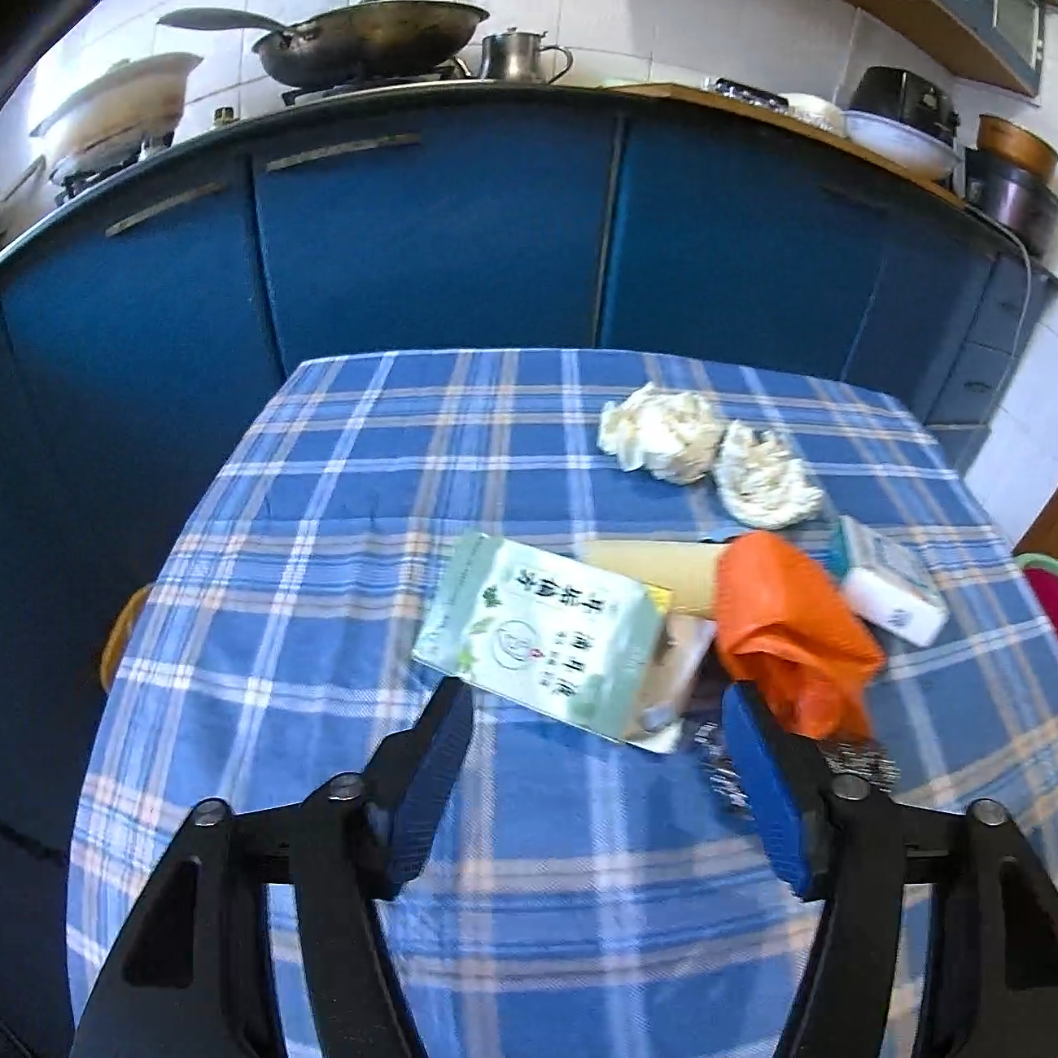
[request] Sliding the steel wool scourer straight sideways out of the frame, which way is the shorter trip, right or left? Return JSON.
[reply] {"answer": "right"}
[request] If this photo were mirrored left to right, would the steel wool scourer end up on the left half? Return JSON.
[reply] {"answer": "yes"}
